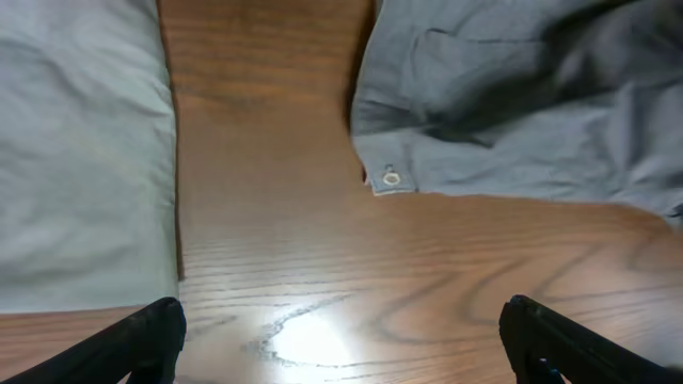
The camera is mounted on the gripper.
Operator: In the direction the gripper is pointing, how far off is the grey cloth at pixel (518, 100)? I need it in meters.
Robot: 0.259 meters
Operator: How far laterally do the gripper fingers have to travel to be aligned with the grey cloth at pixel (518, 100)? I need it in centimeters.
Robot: 16.4 centimeters to the right
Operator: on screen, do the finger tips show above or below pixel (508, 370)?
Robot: above
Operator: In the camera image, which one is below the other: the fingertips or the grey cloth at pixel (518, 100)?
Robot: the fingertips
